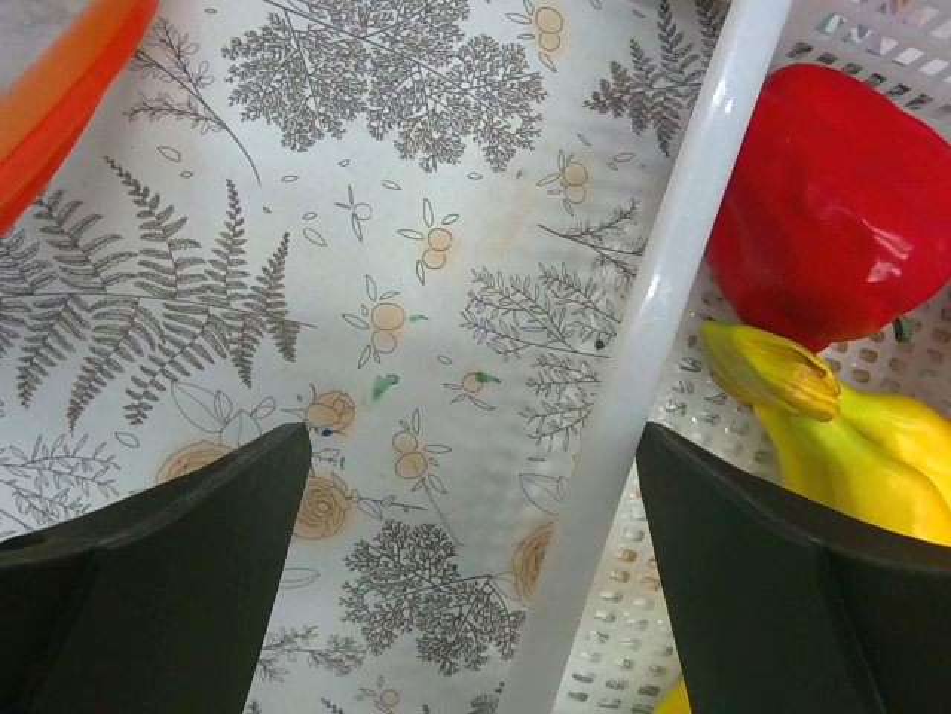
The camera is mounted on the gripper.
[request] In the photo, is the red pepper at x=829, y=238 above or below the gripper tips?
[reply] above
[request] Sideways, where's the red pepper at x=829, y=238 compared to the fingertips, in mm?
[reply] 110 mm right
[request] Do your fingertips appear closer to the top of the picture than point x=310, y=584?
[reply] yes
